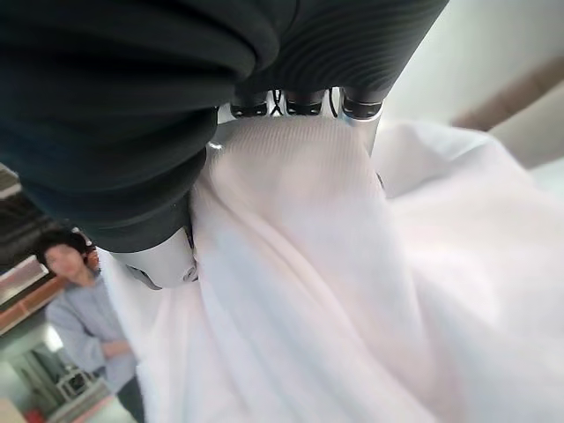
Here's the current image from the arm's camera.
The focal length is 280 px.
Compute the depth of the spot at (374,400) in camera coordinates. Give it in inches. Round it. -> 4
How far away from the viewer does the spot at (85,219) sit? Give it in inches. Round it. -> 3
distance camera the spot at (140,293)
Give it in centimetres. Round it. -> 10
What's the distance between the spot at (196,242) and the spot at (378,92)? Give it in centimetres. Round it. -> 9
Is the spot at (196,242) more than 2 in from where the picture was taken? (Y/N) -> Y.
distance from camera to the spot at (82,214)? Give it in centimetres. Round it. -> 8
